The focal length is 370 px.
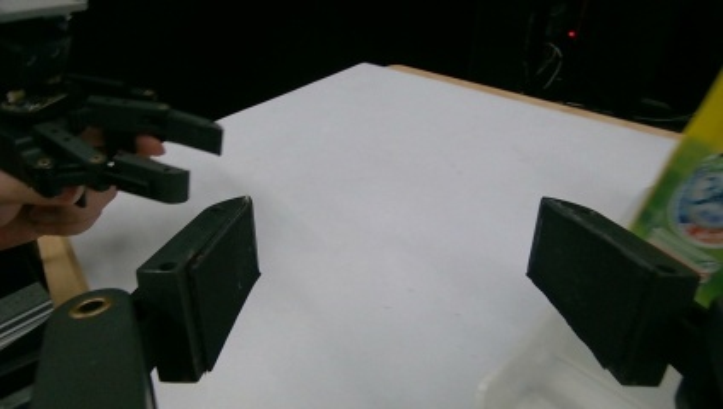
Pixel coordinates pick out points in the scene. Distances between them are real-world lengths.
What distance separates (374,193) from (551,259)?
10.62 inches

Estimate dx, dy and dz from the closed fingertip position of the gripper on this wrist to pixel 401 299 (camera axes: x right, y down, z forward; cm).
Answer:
(2.0, 6.0, 14.9)

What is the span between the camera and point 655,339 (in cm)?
6.9

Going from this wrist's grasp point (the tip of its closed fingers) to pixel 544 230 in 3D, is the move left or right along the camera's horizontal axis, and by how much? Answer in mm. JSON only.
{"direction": "right", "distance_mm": 38}

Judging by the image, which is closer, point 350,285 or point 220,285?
point 220,285

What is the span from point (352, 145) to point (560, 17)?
1.77 metres

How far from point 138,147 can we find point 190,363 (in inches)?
9.77

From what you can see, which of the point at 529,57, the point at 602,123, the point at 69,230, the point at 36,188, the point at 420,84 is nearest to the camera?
the point at 36,188

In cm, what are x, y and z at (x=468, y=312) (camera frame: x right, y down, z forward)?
(7.2, 7.3, 24.8)

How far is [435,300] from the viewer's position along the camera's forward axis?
258 mm

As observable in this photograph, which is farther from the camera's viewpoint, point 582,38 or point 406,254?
point 582,38

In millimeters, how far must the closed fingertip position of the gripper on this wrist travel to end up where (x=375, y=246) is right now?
193

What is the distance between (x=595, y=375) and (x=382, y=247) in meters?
0.16

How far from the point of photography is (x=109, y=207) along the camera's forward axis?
38.4 centimetres

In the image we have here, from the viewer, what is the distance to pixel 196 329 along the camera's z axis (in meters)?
0.07

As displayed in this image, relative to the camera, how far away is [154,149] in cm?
27.4

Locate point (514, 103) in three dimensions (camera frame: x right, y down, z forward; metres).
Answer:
(0.200, -0.132, 0.483)

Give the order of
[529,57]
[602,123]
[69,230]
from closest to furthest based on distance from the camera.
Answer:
[69,230] → [602,123] → [529,57]

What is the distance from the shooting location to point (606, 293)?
0.08 m

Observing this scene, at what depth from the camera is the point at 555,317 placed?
0.617 feet

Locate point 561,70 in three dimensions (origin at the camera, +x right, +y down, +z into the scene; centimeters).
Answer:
(98.3, -65.4, 180.2)

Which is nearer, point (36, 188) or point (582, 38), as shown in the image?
point (36, 188)

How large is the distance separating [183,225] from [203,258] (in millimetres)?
309

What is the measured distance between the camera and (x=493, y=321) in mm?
241

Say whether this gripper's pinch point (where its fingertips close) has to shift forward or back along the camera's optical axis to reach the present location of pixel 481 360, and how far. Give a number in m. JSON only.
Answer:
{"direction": "forward", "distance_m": 0.109}

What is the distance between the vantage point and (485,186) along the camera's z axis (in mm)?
351

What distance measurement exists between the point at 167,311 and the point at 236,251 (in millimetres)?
22
